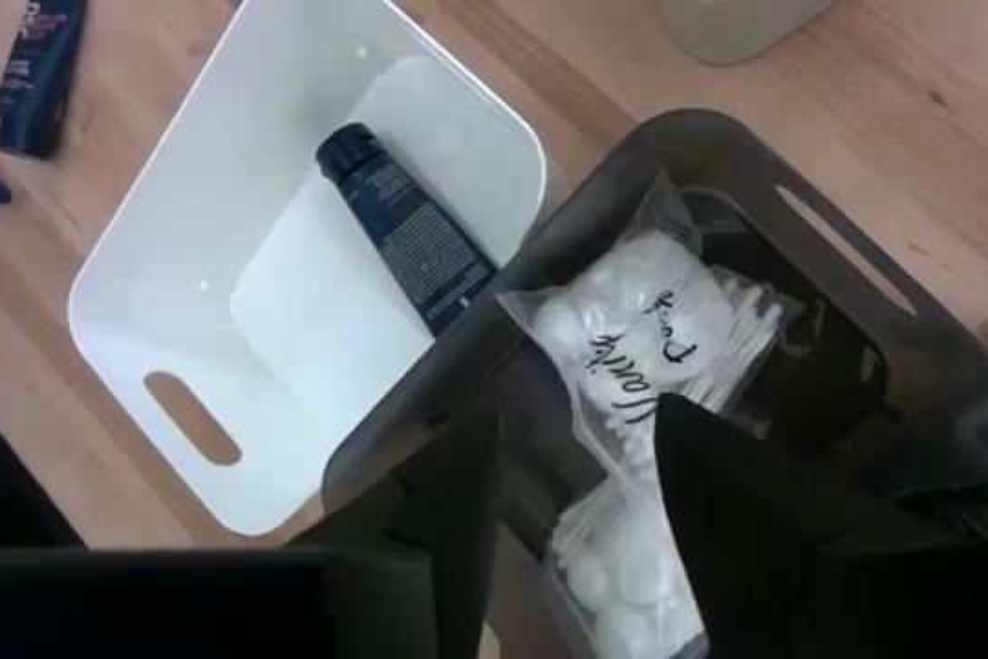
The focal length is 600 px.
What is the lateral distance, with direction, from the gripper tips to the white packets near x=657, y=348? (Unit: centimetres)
2.9 cm to the right, approximately.
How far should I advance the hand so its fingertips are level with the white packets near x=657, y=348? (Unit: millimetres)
80 mm ahead.
